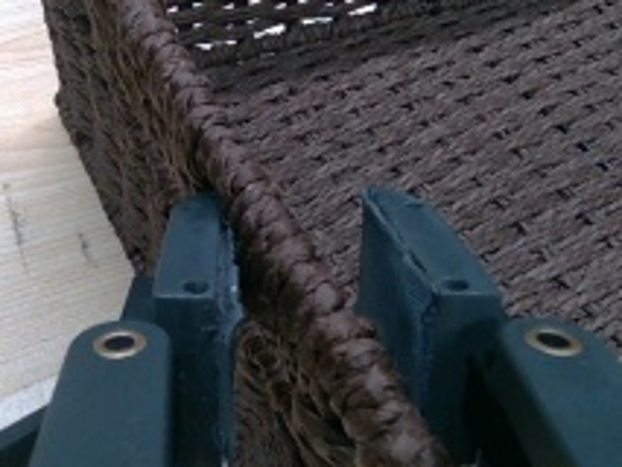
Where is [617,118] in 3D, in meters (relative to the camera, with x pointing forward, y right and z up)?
(0.270, 0.122, 0.047)

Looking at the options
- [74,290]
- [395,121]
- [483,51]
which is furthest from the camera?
[483,51]

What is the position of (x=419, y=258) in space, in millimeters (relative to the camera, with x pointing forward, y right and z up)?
(85, 14, -3)

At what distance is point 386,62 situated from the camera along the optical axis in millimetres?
271

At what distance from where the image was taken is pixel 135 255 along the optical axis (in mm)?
204

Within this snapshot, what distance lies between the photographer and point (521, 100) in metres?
0.27

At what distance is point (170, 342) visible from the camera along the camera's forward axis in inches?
2.74

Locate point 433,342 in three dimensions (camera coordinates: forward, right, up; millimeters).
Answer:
(80, 15, -13)

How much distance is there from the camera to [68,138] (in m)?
0.24

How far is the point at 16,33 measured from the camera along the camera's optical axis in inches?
10.82

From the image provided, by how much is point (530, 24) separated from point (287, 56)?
11.7cm

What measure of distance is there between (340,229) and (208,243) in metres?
0.14

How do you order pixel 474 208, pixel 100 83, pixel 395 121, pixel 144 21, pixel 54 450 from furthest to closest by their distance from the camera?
pixel 395 121 → pixel 474 208 → pixel 100 83 → pixel 144 21 → pixel 54 450

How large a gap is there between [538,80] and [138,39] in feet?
0.70

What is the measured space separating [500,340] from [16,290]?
0.576 ft

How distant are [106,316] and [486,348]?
6.00 inches

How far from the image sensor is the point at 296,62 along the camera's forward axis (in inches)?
10.34

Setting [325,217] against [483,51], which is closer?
[325,217]

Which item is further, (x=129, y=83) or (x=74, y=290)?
(x=74, y=290)

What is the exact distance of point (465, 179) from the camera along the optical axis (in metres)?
0.24

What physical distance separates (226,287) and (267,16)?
19.4cm

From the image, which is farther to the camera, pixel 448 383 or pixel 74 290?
pixel 74 290

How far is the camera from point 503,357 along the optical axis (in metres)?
0.07
